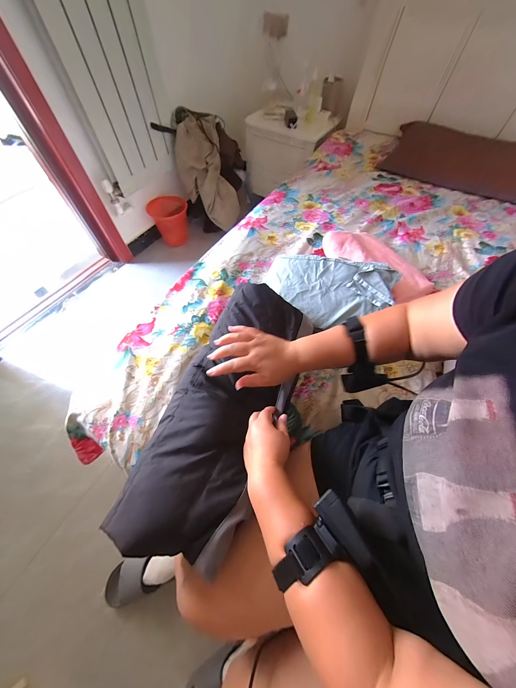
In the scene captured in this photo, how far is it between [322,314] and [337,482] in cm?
36.6

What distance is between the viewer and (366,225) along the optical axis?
92.5 centimetres

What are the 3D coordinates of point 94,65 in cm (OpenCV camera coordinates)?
(-55.2, -94.2, 78.7)

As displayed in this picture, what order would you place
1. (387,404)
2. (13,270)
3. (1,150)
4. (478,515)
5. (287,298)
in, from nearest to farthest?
1. (478,515)
2. (387,404)
3. (287,298)
4. (1,150)
5. (13,270)

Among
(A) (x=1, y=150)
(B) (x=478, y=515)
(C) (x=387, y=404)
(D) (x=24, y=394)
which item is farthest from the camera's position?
(A) (x=1, y=150)

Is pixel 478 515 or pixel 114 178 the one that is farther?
pixel 114 178

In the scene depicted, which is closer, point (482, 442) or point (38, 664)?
point (482, 442)

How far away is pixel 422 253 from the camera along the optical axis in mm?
873

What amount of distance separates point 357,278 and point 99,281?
4.775 ft

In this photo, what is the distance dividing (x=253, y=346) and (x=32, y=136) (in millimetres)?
1261

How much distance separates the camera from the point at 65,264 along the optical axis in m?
1.946

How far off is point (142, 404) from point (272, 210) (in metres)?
0.863

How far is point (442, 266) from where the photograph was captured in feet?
2.734

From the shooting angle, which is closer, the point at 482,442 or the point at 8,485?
the point at 482,442

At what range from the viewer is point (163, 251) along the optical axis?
148.7 cm

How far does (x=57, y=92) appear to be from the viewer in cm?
79.9

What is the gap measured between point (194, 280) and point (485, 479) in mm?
737

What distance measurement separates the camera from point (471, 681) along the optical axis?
164 mm

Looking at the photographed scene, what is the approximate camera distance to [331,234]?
775 mm

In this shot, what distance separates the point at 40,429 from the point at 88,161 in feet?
3.624

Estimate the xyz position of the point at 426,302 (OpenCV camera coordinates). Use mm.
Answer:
(244, -60, 337)

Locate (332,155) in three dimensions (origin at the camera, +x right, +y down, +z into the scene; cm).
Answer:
(38.2, -97.1, 120.0)

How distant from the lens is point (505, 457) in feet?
0.571
